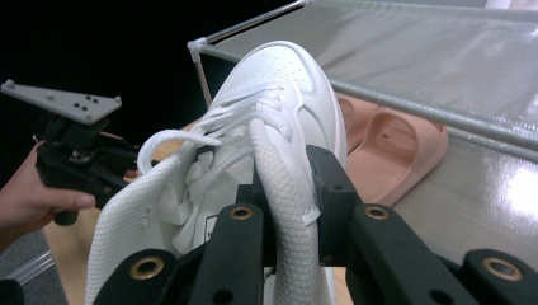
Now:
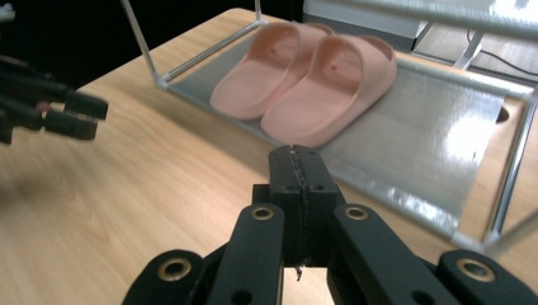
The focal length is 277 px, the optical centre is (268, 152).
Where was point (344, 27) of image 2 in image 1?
hidden
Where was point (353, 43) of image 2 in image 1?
[404, 117]
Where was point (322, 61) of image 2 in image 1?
[375, 131]
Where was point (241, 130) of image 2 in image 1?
hidden
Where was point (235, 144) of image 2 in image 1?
hidden
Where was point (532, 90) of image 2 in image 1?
out of view
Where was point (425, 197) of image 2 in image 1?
hidden
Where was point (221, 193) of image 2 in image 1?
hidden
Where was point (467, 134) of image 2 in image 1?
[530, 210]
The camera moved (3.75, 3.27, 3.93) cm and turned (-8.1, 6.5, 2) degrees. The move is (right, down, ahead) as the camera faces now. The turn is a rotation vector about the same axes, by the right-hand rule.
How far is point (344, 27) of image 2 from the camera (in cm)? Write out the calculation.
Same point in image 1: hidden, so can't triangulate
Estimated depth ~ 182.1 cm
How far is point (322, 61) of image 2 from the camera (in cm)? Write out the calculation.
Same point in image 1: (375, 131)
Lens distortion: small
Without the rotation = (375, 131) rotated by (8.1, -6.5, -2) degrees = (341, 89)
Shift in y = 89 - 61 = 28 px
Pixels from centre = 89 - 152 = -63 px
Depth = (focal length * move down - pixels from centre * move ahead) / shift = (277 * 3.27 - (-63) * 3.93) / 28 = (905.79 - (-247.59)) / 28 = 1153.38 / 28 = 41.2 cm
